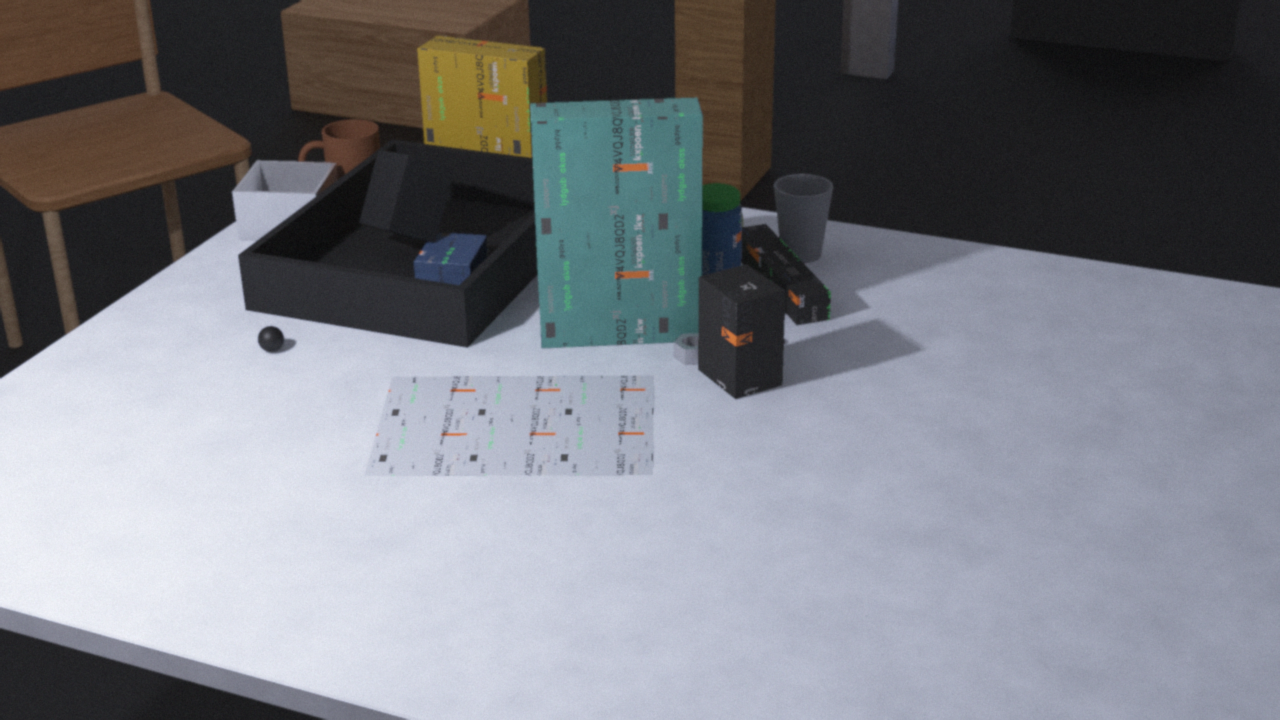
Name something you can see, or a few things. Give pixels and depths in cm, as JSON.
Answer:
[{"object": "cup", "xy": [803, 213], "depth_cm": 215.6}]

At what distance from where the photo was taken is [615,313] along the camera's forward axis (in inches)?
78.24

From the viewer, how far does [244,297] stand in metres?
2.090

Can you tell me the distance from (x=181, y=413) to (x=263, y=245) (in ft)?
0.966

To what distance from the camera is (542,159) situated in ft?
6.200

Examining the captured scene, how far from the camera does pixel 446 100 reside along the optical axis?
2374mm

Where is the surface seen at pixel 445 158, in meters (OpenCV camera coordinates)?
(-0.268, -0.278, 2.362)

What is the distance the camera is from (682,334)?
1.986 m

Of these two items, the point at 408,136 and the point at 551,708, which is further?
the point at 408,136

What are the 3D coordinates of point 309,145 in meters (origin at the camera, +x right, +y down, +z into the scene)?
(-0.453, -0.294, 2.351)

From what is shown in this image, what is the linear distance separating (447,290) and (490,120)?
45.8cm

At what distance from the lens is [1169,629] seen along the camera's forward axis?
1525 mm

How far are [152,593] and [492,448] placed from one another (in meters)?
0.388

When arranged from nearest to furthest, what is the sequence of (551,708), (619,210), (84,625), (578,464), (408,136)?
1. (551,708)
2. (84,625)
3. (578,464)
4. (619,210)
5. (408,136)

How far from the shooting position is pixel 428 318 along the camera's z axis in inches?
79.01

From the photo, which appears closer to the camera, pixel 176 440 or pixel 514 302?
pixel 176 440

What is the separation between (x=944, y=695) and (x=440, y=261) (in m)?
0.943

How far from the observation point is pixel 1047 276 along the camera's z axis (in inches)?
84.89
